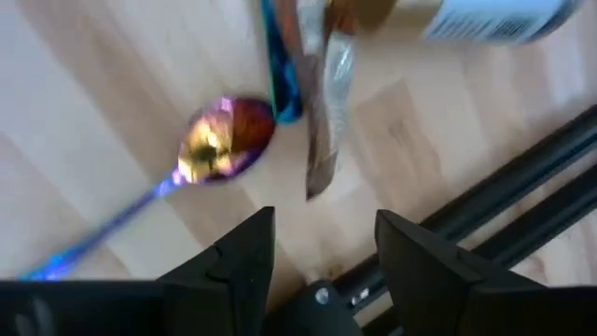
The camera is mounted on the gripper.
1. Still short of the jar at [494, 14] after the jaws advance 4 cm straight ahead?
Yes.
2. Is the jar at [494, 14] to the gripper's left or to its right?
For the jar at [494, 14], it's right.
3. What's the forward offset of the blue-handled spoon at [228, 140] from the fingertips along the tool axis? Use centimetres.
The blue-handled spoon at [228, 140] is 8 cm ahead.
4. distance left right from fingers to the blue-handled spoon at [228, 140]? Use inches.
It comes to 2 in left.
